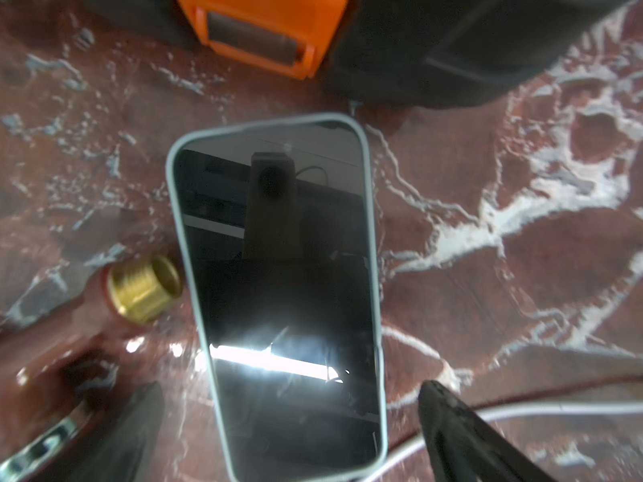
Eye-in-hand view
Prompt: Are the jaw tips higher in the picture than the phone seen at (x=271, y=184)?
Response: no

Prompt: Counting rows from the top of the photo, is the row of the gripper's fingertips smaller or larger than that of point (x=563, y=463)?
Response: smaller

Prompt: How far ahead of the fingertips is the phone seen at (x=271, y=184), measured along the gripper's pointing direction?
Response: 3.7 centimetres

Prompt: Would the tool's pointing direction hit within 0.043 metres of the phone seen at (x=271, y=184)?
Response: no

